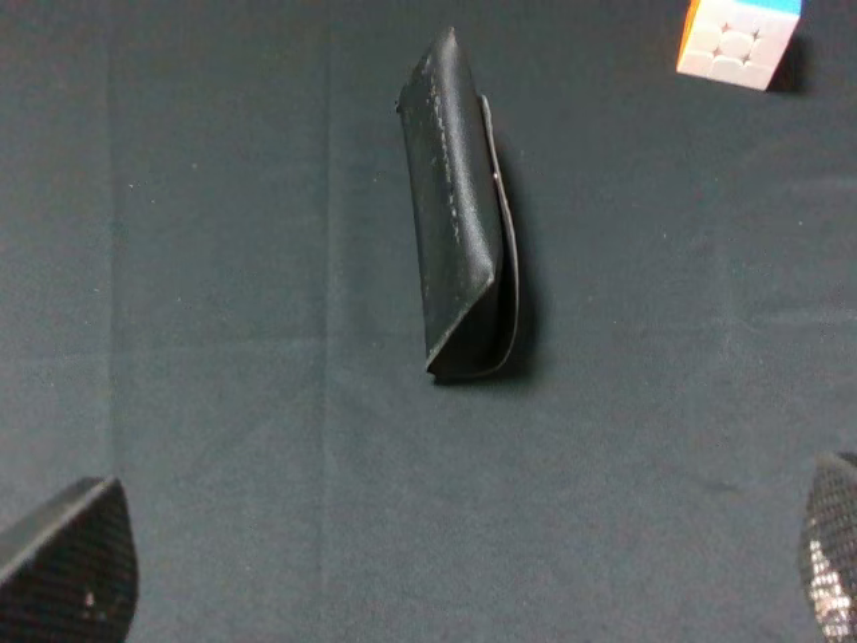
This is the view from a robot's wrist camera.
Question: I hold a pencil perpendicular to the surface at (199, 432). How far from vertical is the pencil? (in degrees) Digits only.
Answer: 0

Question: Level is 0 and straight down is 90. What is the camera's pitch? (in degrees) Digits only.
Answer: 58

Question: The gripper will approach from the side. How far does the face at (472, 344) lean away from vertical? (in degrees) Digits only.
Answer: 5

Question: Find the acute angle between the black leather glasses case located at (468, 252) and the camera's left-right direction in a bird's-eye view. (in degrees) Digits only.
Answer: 84

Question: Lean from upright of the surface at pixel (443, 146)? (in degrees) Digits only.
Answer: 22

